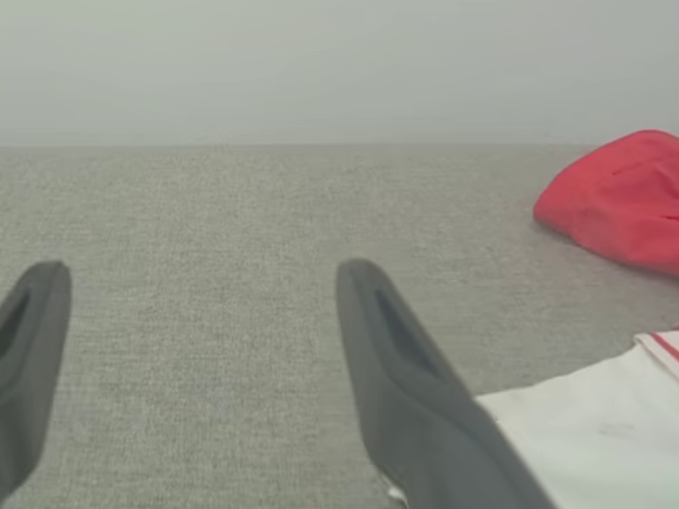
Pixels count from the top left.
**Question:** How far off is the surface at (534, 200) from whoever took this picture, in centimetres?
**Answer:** 38 cm.

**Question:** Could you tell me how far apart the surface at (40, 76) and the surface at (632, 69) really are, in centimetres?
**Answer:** 51 cm.

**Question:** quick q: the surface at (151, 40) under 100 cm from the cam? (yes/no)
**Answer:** Yes.

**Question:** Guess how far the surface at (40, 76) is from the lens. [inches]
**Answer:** 22 in.

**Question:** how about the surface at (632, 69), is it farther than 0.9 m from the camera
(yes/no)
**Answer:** No.

